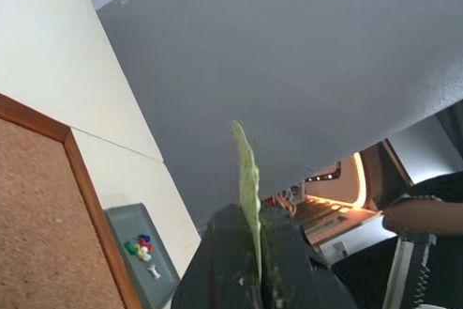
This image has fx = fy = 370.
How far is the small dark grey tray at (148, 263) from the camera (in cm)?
32.1
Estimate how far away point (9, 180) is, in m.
0.184
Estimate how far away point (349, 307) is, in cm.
6.2
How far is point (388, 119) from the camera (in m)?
0.933
